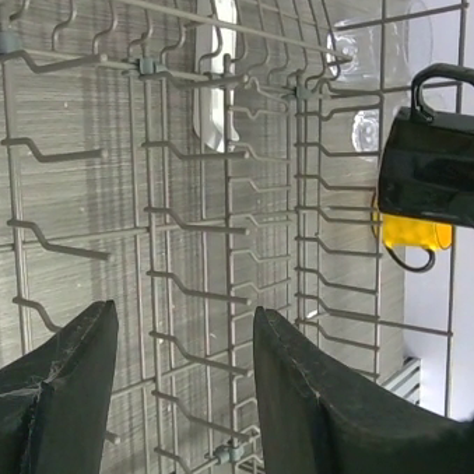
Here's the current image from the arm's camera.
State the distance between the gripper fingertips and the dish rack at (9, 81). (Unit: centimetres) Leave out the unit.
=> 20.5
